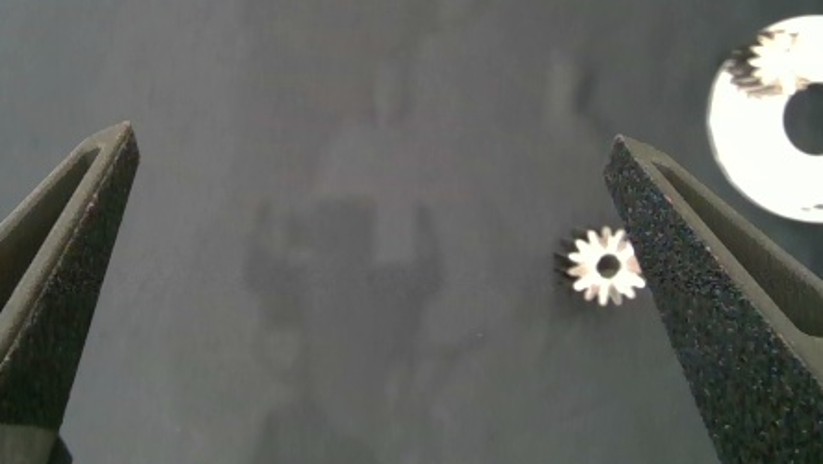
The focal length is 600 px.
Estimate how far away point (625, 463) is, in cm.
41.3
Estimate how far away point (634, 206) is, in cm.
11.5
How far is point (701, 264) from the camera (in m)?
0.092
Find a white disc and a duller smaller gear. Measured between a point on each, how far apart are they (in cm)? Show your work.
White disc: pixel (814, 188), depth ≈ 40.6 cm
Duller smaller gear: pixel (760, 65), depth ≈ 39.6 cm
Gap across the image ≈ 9.3 cm
Depth gap = 40.6 − 39.6 = 1.0 cm
Total distance = √(gap across the image² + depth gap²) = √(9.3² + 1.0²) = 9.4 cm
